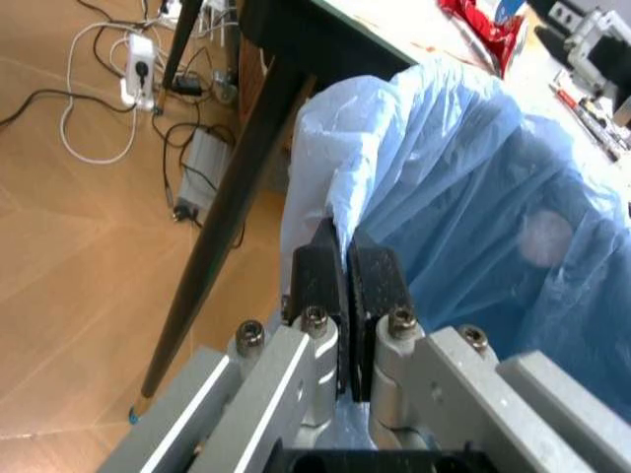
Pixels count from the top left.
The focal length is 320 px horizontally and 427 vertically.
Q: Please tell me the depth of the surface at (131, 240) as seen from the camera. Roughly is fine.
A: 87 centimetres, roughly.
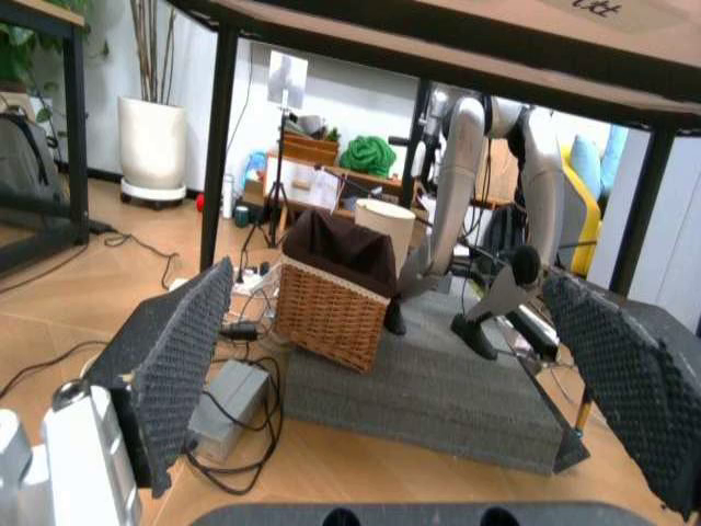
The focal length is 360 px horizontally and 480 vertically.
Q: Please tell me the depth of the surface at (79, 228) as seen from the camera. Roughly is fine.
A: 158 centimetres, roughly.
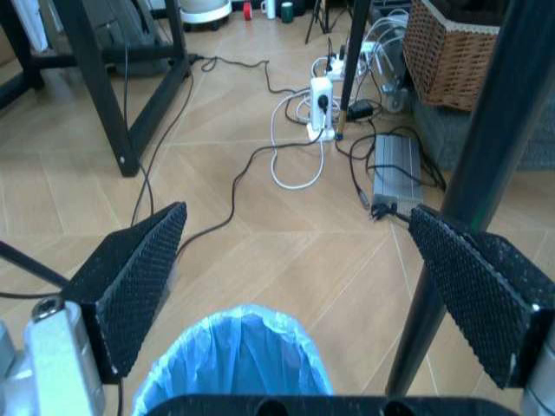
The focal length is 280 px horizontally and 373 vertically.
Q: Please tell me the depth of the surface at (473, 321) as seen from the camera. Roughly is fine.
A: 9 centimetres, roughly.
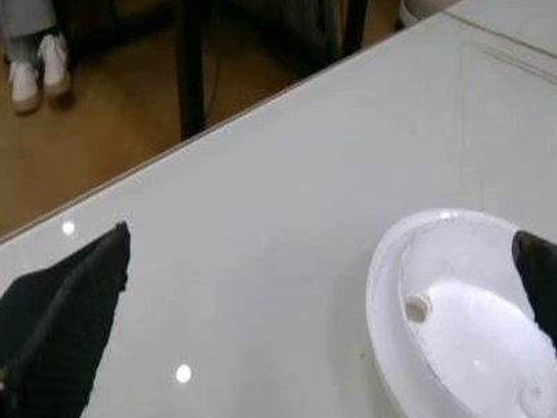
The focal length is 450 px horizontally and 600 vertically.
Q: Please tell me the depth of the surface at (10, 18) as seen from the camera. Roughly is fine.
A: 155 centimetres, roughly.
